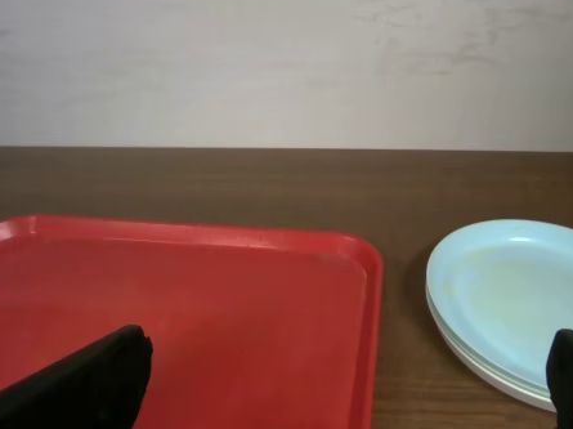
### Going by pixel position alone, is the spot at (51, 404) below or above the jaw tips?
Below

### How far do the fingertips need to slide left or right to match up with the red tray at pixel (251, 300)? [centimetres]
Left: 8.0 cm

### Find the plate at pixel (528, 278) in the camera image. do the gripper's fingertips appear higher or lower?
Lower

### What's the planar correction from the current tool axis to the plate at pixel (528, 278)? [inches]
Right: 6.1 in; down: 5.6 in

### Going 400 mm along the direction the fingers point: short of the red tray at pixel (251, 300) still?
No

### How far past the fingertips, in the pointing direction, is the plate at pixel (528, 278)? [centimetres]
~22.4 cm

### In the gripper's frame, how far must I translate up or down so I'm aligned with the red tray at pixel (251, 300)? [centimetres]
Down: 15.3 cm

